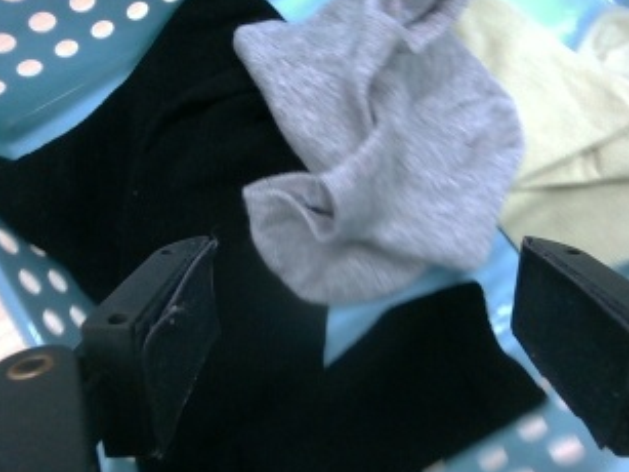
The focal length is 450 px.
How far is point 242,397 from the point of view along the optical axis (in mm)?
167

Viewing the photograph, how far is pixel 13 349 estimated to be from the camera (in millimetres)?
174

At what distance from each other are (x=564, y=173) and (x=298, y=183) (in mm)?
114

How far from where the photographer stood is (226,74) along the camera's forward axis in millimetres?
170

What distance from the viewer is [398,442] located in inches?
6.09

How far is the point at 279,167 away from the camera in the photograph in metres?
0.172

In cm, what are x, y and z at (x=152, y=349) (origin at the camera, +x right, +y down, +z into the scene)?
(-2.5, 1.8, 7.0)

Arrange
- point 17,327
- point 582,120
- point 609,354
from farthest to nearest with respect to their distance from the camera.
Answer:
point 582,120, point 17,327, point 609,354

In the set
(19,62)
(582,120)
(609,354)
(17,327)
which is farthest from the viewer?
(582,120)

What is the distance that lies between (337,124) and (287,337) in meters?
0.083

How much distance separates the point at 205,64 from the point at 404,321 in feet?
0.420

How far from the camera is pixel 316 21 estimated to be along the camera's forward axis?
0.165m

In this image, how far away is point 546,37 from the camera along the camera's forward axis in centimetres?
18.9

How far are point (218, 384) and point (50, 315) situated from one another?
62mm

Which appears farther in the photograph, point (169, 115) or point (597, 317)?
point (169, 115)

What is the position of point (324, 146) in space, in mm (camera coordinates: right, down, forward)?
(3, -30, 148)

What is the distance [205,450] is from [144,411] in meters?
0.102

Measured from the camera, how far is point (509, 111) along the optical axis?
0.590ft

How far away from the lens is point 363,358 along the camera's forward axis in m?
0.174

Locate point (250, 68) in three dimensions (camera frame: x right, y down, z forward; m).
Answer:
(-0.022, -0.059, 0.158)

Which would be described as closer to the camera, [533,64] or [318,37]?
[318,37]

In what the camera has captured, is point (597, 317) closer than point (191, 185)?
Yes

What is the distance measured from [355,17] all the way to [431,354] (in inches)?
5.18
